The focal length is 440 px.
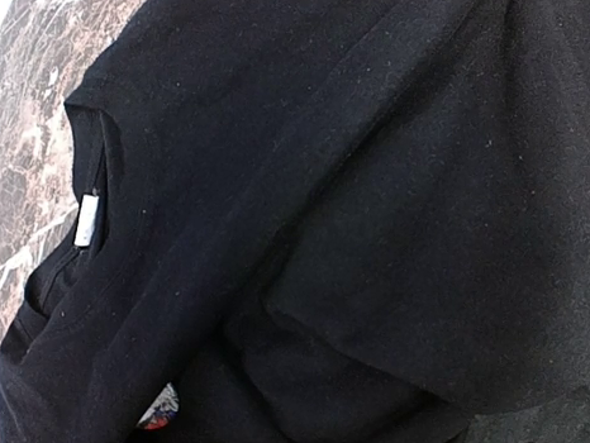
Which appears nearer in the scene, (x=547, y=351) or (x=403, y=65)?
(x=547, y=351)

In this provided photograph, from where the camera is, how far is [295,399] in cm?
17.0

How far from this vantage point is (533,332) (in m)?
0.118

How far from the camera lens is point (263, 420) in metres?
0.175

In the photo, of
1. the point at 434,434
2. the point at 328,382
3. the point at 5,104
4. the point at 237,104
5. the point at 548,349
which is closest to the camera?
the point at 548,349

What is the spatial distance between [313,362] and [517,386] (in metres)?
0.082

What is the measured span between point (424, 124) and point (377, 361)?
9.8 cm

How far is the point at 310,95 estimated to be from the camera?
0.198 metres

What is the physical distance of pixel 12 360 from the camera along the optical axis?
0.761 ft

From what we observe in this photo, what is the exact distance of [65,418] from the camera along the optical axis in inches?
8.31

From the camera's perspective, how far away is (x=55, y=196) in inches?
11.02

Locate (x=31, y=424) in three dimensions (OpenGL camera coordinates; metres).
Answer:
(-0.167, -0.123, -0.216)

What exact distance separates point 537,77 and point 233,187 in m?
0.144

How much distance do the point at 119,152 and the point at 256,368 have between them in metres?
0.151

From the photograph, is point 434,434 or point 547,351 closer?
point 547,351

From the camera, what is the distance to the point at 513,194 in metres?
0.140

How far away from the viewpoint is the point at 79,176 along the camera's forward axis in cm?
25.4

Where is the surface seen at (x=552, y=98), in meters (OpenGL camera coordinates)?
(0.101, 0.051, -0.147)

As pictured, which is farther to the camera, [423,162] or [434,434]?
[423,162]

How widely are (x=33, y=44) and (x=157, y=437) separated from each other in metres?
0.346

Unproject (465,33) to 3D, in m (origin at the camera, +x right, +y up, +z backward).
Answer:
(0.077, 0.088, -0.177)

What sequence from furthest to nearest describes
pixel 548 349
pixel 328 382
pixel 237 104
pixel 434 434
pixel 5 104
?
1. pixel 5 104
2. pixel 237 104
3. pixel 328 382
4. pixel 434 434
5. pixel 548 349

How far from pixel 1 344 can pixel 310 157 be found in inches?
9.76
